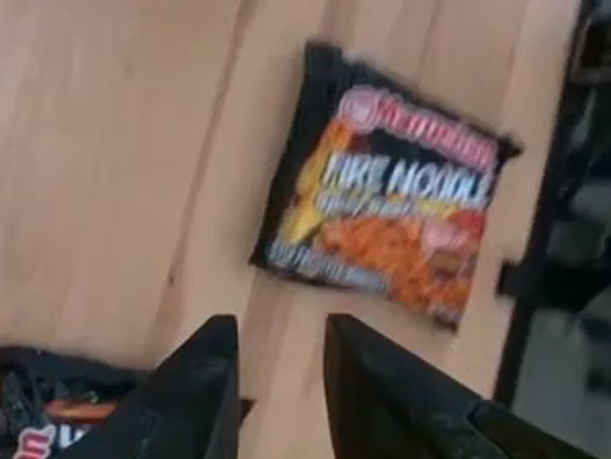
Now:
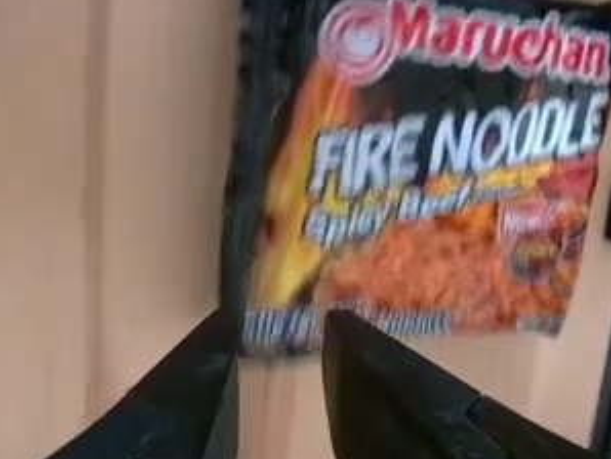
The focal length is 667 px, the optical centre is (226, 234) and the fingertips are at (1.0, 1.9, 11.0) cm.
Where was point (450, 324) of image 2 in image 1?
[388, 288]
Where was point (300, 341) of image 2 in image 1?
[300, 270]
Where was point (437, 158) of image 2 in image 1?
[393, 183]
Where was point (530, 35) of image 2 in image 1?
[450, 130]
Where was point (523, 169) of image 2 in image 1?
[441, 205]
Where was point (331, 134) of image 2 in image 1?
[337, 153]
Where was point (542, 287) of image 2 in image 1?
[447, 288]
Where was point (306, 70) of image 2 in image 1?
[330, 119]
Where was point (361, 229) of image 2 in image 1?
[346, 210]
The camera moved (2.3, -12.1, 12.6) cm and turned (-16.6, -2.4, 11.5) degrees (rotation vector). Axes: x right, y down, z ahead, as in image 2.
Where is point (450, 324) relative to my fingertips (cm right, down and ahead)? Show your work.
Same point in image 1: (388, 288)
Lens distortion: small
Corrected for the turn = (388, 288) rotated by (16.6, 2.4, -11.5) degrees = (411, 55)
Disparity in y = 55 - 324 = -269 px
Pixels from centre = 55 - 234 = -179 px
Depth = (focal length · move down - pixels from centre · move ahead) / disparity = (667 · (-12.1) - (-179) · 12.6) / (-269) = (-8070.7 - (-2255.4)) / (-269) = -5815.3 / (-269) = 21.6 cm
Right of the camera = (x - centre x) · depth / focal length = (450 - 226) · 21.6 / 667 = 7.3 cm
Down from the camera = (y - centre y) · depth / focal length = (324 - 234) · 21.6 / 667 = 2.9 cm
Offset = (right, down, depth) - fingertips = (7.3, 2.9, 21.6) - (1.0, 1.9, 11.0) = (6.3, 1.0, 10.6) cm
Between the fingers? no
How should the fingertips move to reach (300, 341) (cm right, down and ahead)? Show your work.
Same point in image 1: (300, 270)
Lens distortion: small
Corrected for the turn = (300, 270) rotated by (16.6, 2.4, -11.5) degrees = (317, 55)
Disparity in y = 55 - 341 = -286 px
Pixels from centre = 55 - 234 = -179 px
Depth = (focal length · move down - pixels from centre · move ahead) / disparity = (667 · (-12.1) - (-179) · 12.6) / (-286) = (-8070.7 - (-2255.4)) / (-286) = -5815.3 / (-286) = 20.3 cm
Right of the camera = (x - centre x) · depth / focal length = (300 - 226) · 20.3 / 667 = 2.3 cm
Down from the camera = (y - centre y) · depth / focal length = (341 - 234) · 20.3 / 667 = 3.3 cm
Offset = (right, down, depth) - fingertips = (2.3, 3.3, 20.3) - (1.0, 1.9, 11.0) = (1.3, 1.4, 9.3) cm
Between the fingers? no
